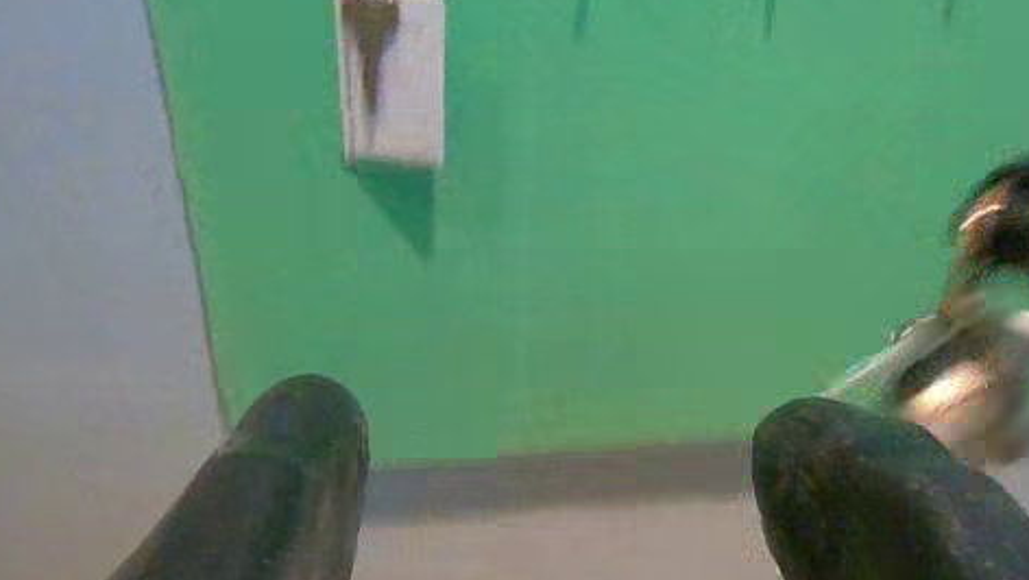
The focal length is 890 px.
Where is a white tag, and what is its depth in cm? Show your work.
Position in the image: (402, 134)
Opposite edges: (339, 70), (443, 70)
Apparent size = 443 - 339 = 104 px
Physical size ≈ 4.5 cm
Depth = focal length * physical size / apparent size = 890 * 4.5 / 104 = 38.5 cm
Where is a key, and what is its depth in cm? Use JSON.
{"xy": [369, 9], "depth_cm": 37.2}
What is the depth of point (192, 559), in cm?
6.6
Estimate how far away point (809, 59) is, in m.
0.431
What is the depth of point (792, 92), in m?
0.438
